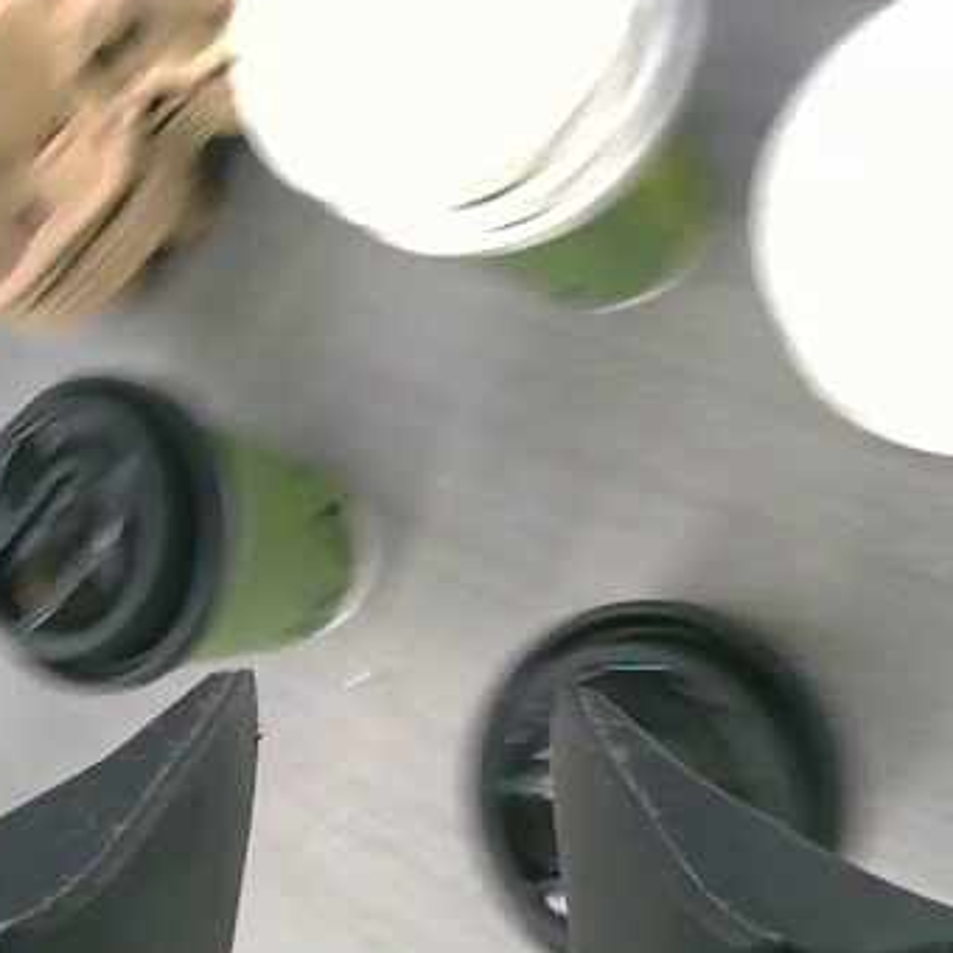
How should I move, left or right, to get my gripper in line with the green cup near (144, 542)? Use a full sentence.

Measured against the claw, the green cup near (144, 542) lies left.

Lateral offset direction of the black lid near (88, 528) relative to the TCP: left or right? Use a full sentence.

From the hand's current position, the black lid near (88, 528) is to the left.

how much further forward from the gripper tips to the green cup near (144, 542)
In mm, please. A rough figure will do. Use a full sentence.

In the gripper's forward direction, the gap from the tips to the green cup near (144, 542) measures 107 mm.

